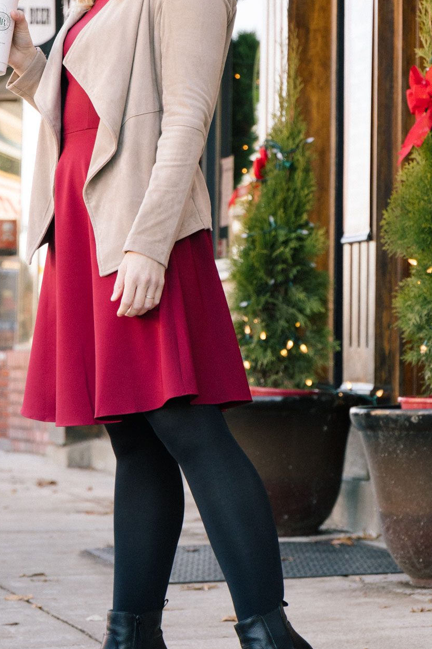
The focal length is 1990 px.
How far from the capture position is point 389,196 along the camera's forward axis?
31.2ft

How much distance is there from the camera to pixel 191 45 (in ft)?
13.5

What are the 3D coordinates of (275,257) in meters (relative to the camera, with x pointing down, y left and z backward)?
(-0.31, -0.27, -9.24)

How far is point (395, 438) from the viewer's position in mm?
6889

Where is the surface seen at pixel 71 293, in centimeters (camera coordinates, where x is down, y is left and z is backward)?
(-7, 31, -435)

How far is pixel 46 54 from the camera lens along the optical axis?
13071 mm

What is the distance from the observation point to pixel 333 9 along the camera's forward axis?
1079cm

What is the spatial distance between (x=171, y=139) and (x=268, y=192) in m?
5.28

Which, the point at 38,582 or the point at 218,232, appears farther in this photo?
the point at 218,232

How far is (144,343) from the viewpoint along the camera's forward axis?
412 centimetres

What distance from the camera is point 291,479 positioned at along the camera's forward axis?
8.89 m

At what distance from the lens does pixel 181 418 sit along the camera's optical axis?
4.10m

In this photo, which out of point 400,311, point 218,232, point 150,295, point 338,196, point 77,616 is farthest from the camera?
point 218,232

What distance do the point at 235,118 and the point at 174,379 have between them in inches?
373

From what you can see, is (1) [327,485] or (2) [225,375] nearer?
(2) [225,375]

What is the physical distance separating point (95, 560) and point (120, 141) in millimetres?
4091

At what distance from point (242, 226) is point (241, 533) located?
5.56 meters

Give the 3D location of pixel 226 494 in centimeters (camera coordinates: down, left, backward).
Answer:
(34, -2, -404)

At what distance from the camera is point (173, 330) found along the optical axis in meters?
4.09

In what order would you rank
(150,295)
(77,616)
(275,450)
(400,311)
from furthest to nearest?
(275,450) > (400,311) > (77,616) > (150,295)

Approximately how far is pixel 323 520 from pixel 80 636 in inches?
142

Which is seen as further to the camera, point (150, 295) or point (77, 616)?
point (77, 616)

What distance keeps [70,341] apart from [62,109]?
523mm
